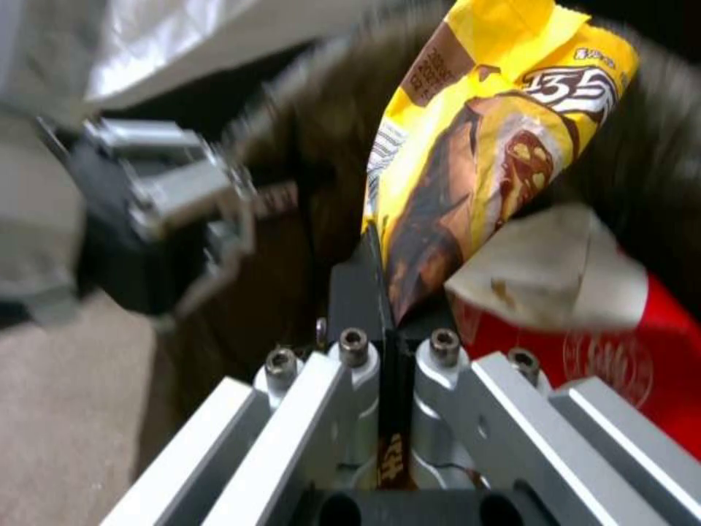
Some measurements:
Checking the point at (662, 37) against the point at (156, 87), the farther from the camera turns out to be the point at (156, 87).
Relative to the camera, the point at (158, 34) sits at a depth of 441 millimetres.
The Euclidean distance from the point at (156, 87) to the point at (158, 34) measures 66 millimetres.
